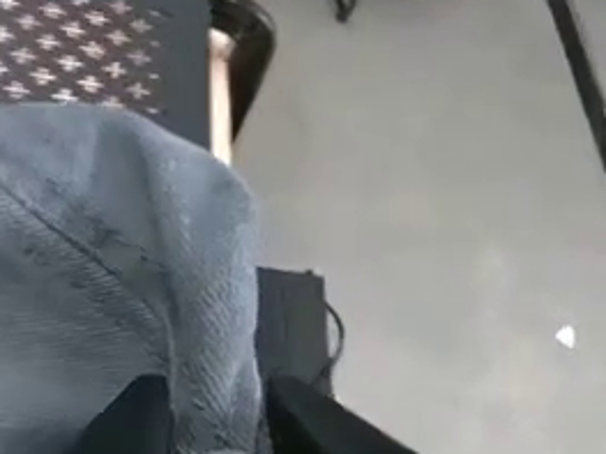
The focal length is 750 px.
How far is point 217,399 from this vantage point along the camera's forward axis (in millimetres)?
95

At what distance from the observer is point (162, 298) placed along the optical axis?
120mm

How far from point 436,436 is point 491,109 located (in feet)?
2.984

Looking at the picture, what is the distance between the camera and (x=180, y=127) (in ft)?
0.819

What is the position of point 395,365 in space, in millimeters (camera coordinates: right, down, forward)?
(166, 260, 1443)

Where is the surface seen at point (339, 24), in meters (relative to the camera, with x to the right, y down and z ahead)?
(0.082, -0.503, 1.950)

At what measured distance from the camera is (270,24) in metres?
0.485

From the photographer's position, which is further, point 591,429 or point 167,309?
point 591,429

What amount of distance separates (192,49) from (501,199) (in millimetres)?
1604

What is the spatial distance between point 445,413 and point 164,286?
1.374 metres

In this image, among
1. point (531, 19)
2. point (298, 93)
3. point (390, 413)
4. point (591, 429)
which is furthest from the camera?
point (531, 19)

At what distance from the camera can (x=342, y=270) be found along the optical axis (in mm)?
1517

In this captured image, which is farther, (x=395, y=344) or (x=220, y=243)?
(x=395, y=344)

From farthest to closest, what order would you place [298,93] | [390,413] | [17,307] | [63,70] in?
[298,93]
[390,413]
[63,70]
[17,307]

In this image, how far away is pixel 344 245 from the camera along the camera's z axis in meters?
1.557

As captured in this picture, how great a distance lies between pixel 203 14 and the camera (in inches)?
11.25

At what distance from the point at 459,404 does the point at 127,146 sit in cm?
140.4

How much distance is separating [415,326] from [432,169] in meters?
0.420

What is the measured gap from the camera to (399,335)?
1486 mm

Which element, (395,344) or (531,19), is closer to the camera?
(395,344)

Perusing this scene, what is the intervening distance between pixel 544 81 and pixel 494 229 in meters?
0.574

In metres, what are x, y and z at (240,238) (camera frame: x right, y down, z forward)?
(-0.011, 0.002, 0.126)

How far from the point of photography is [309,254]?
1508mm
